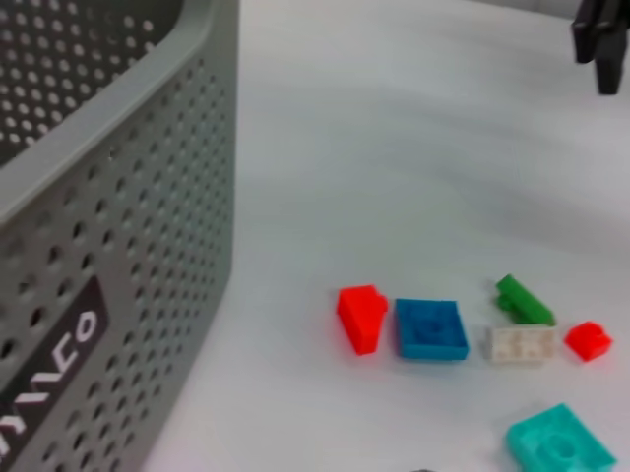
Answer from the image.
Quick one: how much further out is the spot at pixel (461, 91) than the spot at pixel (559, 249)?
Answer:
Looks like 0.164 m.
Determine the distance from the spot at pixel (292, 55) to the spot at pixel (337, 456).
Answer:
0.412 m or so.
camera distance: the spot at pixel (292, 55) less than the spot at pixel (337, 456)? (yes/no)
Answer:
No
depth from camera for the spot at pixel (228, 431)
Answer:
Looks like 0.255 m.
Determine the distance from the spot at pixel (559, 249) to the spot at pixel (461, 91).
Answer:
roughly 0.215 m
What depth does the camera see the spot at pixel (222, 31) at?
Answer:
Depth: 0.215 m.
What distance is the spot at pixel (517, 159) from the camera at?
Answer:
Somewhere near 0.452 m.
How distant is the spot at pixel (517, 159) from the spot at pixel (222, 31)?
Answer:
About 0.302 m, straight-line.
